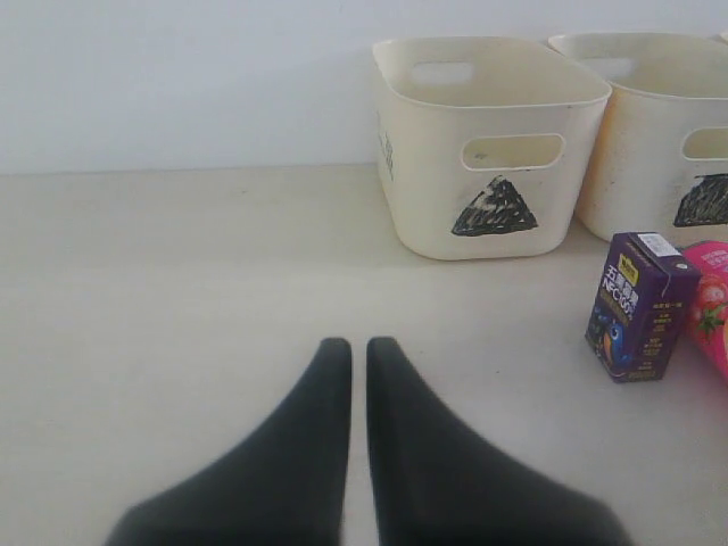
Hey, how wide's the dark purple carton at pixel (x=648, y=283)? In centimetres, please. To fit around the dark purple carton at pixel (x=648, y=283), the fingers should spread 5.5 centimetres.
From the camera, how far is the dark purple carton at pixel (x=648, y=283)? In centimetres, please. The dark purple carton at pixel (x=648, y=283) sits 33.9 centimetres from the camera.
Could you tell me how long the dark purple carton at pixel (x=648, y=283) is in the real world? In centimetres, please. Taking its longest dimension, the dark purple carton at pixel (x=648, y=283) measures about 9.7 centimetres.
